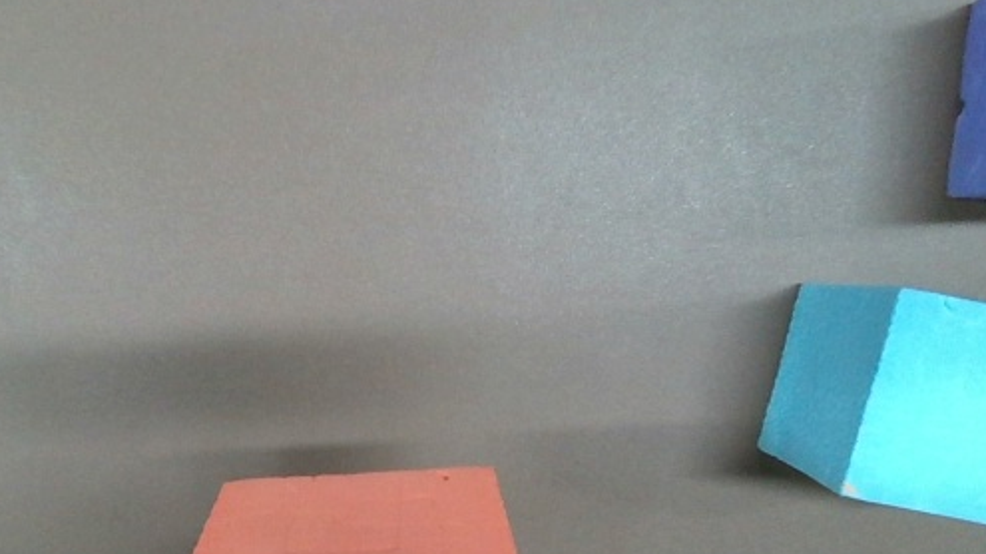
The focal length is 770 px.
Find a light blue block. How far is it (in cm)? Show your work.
Position in the image: (907, 397)
Edges: (896, 504), (938, 295)
Size in the image = sqrt((938 - 896)^2 + (504 - 295)^2) = 213 px
Real size: about 5.7 cm
Depth = focal length * real size / size in the image = 770 * 5.7 / 213 = 20.6 cm
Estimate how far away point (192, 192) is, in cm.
26.4
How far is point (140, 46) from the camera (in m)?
0.257
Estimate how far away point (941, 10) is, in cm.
24.1
